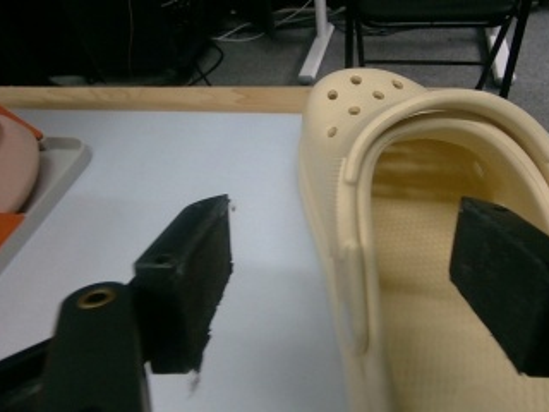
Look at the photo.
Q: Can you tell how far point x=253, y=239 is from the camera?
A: Roughly 23.4 centimeters from the viewpoint.
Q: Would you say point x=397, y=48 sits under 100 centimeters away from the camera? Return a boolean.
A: false
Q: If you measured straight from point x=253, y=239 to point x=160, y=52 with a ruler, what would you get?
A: Looks like 147.0 centimeters.
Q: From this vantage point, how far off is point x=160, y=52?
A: 149.4 centimeters, roughly.
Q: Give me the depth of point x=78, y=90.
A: It's 45.1 centimeters away.
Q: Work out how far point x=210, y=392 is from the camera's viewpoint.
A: It's 17.8 centimeters away.
